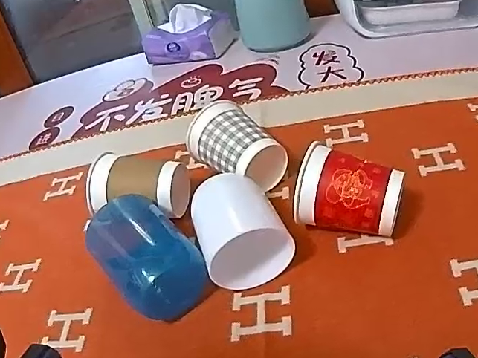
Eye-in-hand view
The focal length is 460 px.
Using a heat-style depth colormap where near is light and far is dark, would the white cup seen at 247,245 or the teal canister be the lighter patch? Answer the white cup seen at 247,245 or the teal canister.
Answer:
the white cup
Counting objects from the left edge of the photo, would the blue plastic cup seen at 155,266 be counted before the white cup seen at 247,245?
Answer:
yes
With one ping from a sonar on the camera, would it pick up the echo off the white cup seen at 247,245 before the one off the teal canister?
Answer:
yes
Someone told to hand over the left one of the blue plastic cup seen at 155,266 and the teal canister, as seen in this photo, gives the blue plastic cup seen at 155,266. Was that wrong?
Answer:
no
